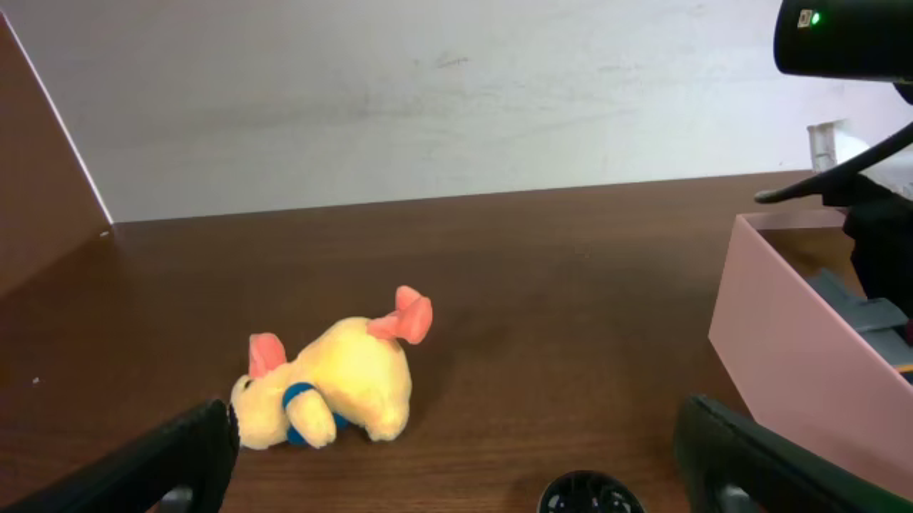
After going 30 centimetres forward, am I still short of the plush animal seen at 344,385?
no
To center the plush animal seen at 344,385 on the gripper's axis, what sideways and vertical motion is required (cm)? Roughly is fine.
7 centimetres to the left, then 12 centimetres down
